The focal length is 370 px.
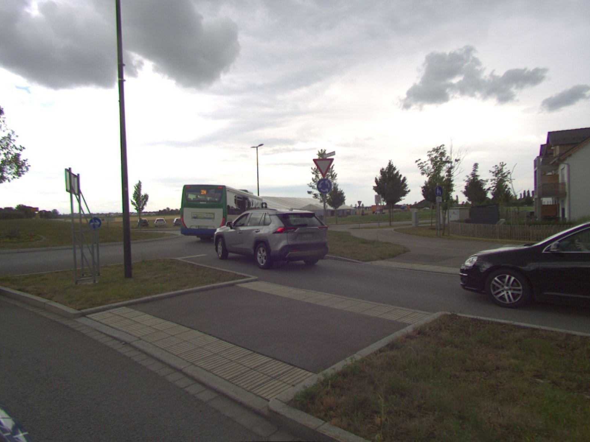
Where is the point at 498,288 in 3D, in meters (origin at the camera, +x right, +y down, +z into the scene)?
(3.33, 1.07, 6.15)

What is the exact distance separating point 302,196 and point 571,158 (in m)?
30.5

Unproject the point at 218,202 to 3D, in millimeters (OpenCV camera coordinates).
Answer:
(-3905, -923, 18542)

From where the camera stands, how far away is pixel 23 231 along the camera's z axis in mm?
19254

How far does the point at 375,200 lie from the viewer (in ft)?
128

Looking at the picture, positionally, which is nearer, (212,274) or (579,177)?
(212,274)

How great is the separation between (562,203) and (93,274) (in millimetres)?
41289

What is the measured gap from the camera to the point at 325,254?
974cm

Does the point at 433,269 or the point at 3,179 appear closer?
the point at 433,269

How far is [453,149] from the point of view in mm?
23643

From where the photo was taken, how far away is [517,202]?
24347mm

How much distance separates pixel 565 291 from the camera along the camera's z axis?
5367mm

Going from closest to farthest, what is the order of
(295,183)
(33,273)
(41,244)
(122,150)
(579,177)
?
(122,150), (33,273), (295,183), (41,244), (579,177)

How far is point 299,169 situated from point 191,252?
17.5 feet

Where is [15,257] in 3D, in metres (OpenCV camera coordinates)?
(-10.08, 1.29, 12.92)

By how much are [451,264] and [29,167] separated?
81.1ft

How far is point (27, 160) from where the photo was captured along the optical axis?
2298cm

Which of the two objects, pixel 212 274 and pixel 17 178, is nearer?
pixel 212 274

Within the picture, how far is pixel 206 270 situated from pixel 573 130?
141 feet

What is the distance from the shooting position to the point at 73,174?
324 inches

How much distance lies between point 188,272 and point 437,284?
5.73m

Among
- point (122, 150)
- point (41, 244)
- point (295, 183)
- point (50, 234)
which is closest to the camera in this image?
point (122, 150)

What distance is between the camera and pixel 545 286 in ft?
18.3
